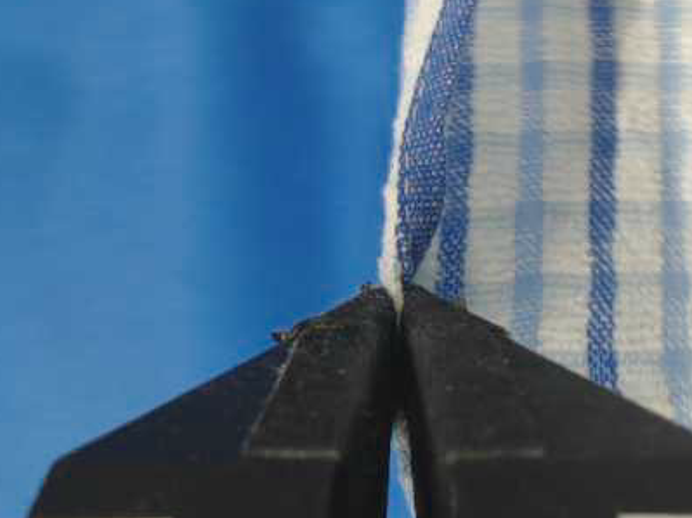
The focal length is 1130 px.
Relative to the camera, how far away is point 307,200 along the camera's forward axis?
246mm

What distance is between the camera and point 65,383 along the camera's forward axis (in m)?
0.249

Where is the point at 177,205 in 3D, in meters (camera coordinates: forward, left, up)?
(0.250, 0.037, 0.012)

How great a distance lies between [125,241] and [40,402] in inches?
1.56

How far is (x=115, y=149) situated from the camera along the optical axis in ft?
0.834

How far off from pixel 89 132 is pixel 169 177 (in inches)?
0.85

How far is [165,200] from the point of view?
0.823 ft

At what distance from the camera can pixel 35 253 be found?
0.254 meters

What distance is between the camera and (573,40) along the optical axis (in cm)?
23.5

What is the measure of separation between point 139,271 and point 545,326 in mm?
90

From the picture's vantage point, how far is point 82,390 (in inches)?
9.77

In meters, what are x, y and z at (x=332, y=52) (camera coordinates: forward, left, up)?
(0.248, 0.003, 0.045)

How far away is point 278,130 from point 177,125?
0.023 meters

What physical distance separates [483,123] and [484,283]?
0.033 metres

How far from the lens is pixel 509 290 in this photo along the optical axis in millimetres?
225

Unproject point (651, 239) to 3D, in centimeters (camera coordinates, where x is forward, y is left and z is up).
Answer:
(22.9, -6.3, 0.4)

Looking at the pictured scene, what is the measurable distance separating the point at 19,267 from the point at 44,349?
0.019 metres

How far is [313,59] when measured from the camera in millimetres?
248
